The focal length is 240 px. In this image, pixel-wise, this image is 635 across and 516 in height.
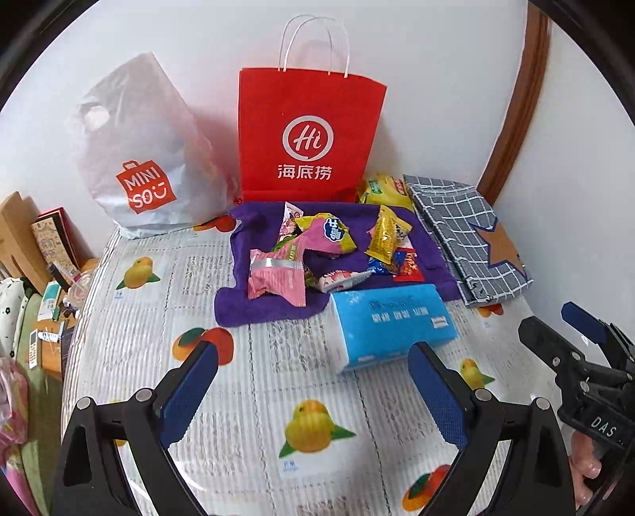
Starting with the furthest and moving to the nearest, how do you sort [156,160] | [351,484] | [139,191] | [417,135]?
[417,135] → [139,191] → [156,160] → [351,484]

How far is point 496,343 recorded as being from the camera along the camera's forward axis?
326mm

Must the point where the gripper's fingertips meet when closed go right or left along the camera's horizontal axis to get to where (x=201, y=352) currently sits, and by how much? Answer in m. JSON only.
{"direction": "left", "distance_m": 0.048}

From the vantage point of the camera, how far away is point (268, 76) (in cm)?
25.9

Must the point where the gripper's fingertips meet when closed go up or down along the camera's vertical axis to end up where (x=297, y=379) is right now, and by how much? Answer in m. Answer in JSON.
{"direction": "down", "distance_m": 0.087}

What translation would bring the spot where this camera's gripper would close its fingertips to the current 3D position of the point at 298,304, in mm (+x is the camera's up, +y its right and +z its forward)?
(4, -15, 128)

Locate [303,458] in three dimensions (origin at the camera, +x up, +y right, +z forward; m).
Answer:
(-0.193, -0.010, 0.206)

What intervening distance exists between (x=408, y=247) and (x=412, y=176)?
221mm

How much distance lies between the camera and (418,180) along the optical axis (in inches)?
20.21

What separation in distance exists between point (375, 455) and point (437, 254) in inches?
13.20

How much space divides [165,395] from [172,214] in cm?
37.8

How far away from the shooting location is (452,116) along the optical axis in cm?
43.7

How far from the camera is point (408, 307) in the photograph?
0.920ft

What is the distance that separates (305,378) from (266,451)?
100 millimetres

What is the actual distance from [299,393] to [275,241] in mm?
241

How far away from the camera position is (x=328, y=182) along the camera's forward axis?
1.398ft

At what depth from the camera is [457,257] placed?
1.245 feet

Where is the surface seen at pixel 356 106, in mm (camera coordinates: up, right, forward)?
(268, 70, 314)

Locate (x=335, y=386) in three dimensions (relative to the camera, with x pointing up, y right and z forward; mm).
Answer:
(-131, 27, 269)

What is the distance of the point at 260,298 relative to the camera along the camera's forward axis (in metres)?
0.290

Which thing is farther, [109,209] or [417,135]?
[417,135]

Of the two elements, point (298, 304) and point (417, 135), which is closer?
point (298, 304)

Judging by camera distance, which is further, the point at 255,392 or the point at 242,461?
the point at 255,392

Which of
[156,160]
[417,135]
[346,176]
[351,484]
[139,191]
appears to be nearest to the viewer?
[351,484]

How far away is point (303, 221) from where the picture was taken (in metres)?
0.380

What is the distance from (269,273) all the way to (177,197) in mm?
224

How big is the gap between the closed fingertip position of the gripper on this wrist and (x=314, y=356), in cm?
17.3
